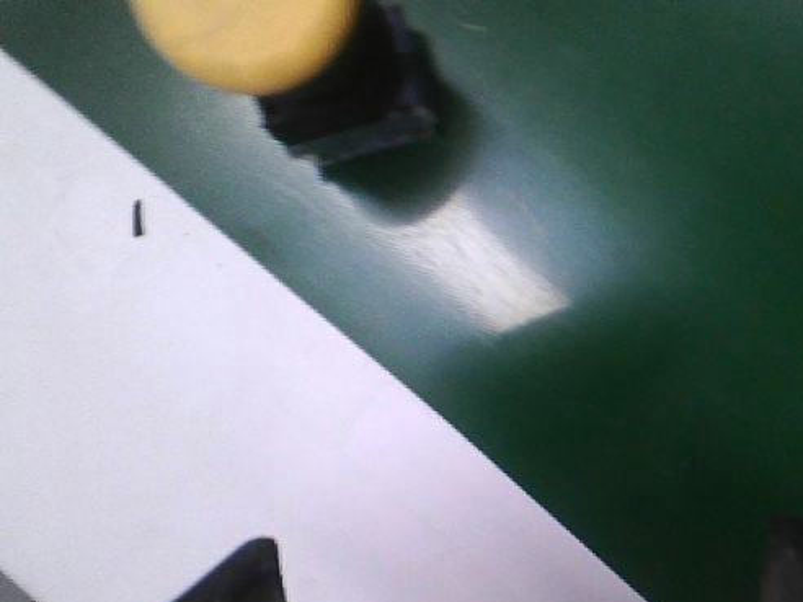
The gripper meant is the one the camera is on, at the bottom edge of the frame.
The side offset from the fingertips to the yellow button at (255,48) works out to 1.7 in left.
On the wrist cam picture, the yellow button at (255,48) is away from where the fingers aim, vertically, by 2.9 in up.
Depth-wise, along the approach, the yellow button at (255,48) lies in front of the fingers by 1.5 in.
